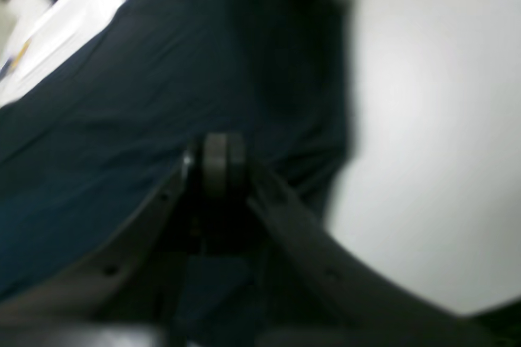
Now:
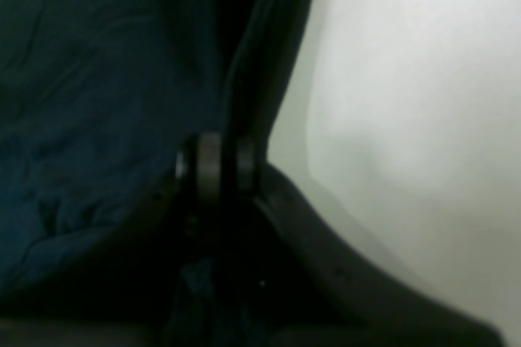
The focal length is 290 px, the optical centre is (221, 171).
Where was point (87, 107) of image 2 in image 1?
[205, 132]
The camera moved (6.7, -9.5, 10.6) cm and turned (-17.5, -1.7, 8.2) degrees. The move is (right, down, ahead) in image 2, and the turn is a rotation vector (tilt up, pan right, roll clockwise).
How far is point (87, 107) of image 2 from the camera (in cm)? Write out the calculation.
Match in image 1: (205, 132)
Lens distortion: small
With the camera's turn undone = (205, 132) rotated by (17.5, 1.7, -8.2) degrees = (200, 38)
Shift in x = 200 - 87 = 113 px
Pixels from centre = 200 - 221 = -21 px
Depth = (focal length × move right - pixels from centre × move ahead) / shift = (290 × 6.7 - (-21) × 10.6) / 113 = (1943 - (-222.6)) / 113 = 2165.6 / 113 = 19.2 cm
